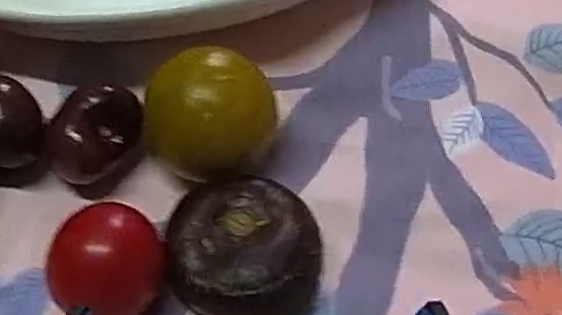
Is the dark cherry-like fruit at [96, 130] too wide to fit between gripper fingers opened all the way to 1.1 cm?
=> yes
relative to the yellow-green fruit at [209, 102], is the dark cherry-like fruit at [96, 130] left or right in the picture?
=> left
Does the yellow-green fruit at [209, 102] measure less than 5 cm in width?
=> yes
